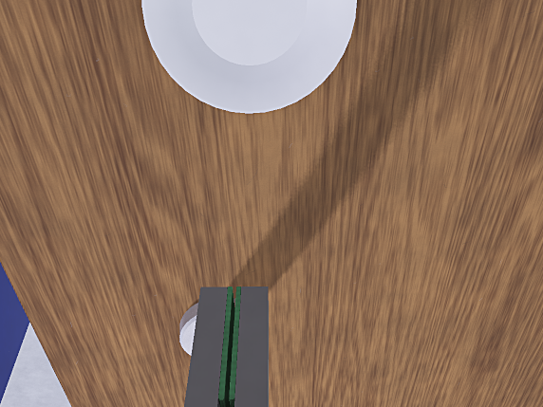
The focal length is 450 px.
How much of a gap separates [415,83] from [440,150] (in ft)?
0.266

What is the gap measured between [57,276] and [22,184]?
0.109 metres

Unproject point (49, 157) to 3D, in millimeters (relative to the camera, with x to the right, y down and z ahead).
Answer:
(-187, -39, 383)

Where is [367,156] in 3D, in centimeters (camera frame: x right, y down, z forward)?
(9.4, -4.6, 43.4)

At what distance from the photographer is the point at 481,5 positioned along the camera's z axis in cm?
36.9

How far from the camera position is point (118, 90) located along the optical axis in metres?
0.361

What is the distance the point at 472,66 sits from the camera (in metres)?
0.399

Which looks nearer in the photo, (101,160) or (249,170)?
(101,160)

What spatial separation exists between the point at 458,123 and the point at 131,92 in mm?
301

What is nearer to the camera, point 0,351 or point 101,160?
point 101,160

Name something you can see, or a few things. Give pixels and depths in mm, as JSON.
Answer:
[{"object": "plate", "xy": [249, 32], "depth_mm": 348}]

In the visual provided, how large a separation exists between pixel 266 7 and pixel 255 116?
0.297ft

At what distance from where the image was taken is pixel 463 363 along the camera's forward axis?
0.669m

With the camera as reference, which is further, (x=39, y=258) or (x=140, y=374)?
(x=140, y=374)

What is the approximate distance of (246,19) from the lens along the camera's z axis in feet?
1.121

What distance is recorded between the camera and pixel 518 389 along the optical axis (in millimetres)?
740

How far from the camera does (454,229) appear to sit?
0.508 metres

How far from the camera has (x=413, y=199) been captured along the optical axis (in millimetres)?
474
